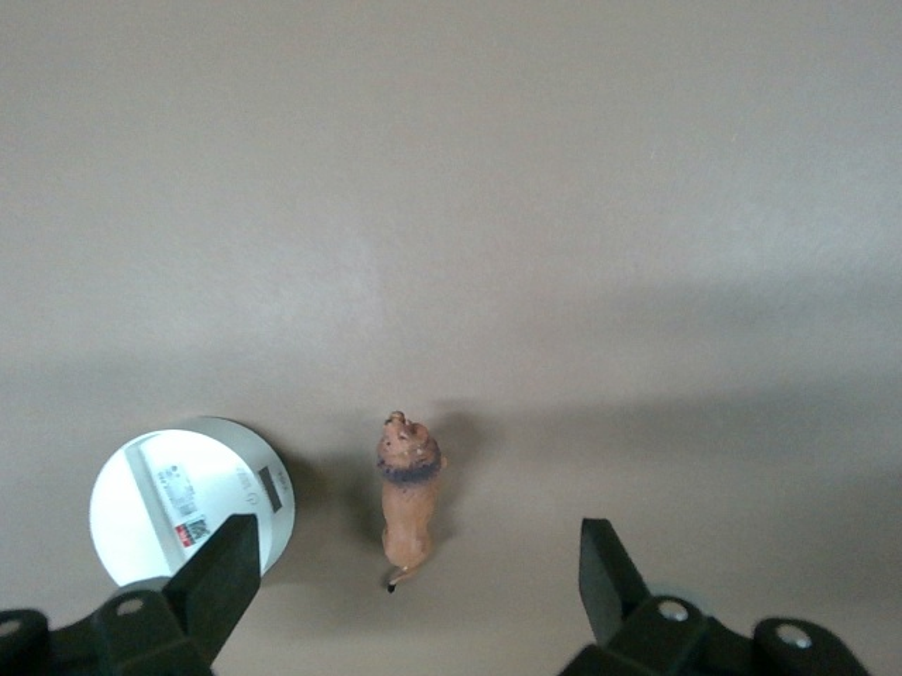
From the fingertips, how far forward (along the gripper axis) is the lion statue? Round it. Write numbers in words.
Answer:
Five inches.
Is my end effector aligned on the lion statue inside 0.7 inches?
Answer:
No.
What's the straight-line gap from fingertip to the white round container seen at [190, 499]? Round it. Write numbers in words.
Answer:
Nine inches.
